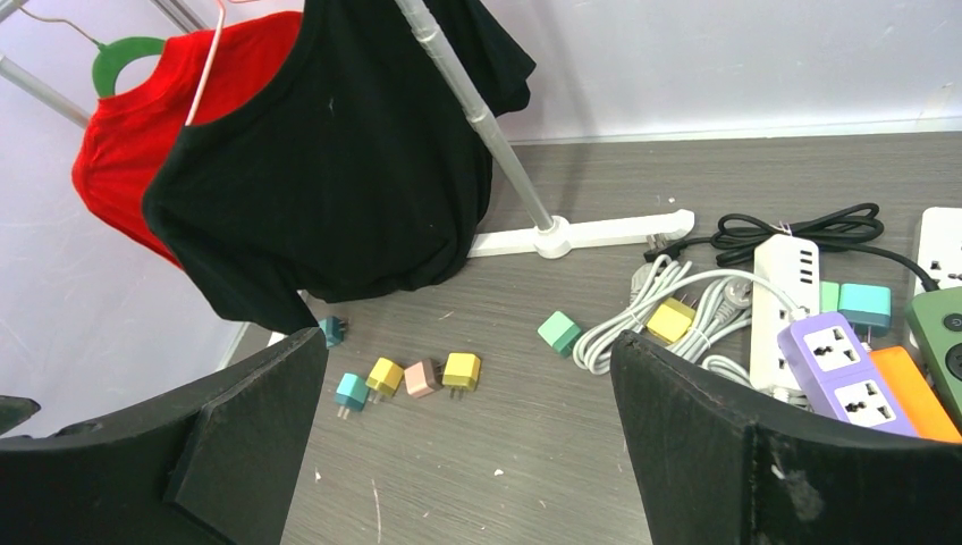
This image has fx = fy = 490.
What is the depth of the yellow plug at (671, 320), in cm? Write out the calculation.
Physical size ≈ 4.0 cm
Opposite edges: (655, 310), (686, 330)
Size in the image = √((686 − 655)² + (330 − 310)²) = 37 px
Distance from the camera = focal length × physical size / size in the image = 490 × 4.0 / 37 = 53.0 cm
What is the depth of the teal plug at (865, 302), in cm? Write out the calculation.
Physical size ≈ 4.9 cm
Opposite edges: (863, 333), (867, 285)
Size in the image = √((867 − 863)² + (333 − 285)²) = 48 px
Distance from the camera = focal length × physical size / size in the image = 490 × 4.9 / 48 = 50.0 cm
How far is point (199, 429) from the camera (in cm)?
8.2
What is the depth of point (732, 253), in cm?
55.9
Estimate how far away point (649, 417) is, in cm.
11.6
